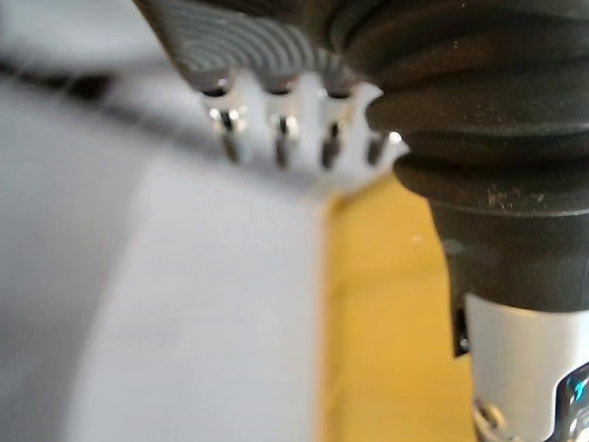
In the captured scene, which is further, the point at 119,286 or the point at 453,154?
the point at 119,286

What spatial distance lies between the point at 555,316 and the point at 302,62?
3.43 inches

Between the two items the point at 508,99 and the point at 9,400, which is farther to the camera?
the point at 9,400

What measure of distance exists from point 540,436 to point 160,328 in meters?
0.721

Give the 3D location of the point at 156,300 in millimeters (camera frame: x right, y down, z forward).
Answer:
(-315, 183, 683)

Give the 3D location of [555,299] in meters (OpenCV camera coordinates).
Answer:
(0.052, 0.016, 0.058)

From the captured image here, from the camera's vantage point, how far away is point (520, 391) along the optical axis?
74 mm

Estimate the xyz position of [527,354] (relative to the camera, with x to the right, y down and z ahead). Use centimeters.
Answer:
(5.3, 3.0, 6.7)

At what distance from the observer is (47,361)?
1.838ft

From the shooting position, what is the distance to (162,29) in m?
0.083

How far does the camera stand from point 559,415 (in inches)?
2.72

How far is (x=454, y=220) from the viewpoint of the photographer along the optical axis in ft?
0.235

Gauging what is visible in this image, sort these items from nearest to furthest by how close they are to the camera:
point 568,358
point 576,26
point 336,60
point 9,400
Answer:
point 576,26, point 568,358, point 336,60, point 9,400

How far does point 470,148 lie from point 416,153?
15 mm

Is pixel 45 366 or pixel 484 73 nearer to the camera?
pixel 484 73

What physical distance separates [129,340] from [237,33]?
2.351ft

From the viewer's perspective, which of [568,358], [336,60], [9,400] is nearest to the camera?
[568,358]

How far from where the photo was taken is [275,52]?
0.271ft

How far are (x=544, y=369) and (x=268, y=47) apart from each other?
0.340 ft

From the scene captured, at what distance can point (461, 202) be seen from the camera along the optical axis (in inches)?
2.52

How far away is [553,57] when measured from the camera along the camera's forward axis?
44mm

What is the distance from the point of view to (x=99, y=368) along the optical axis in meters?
0.601
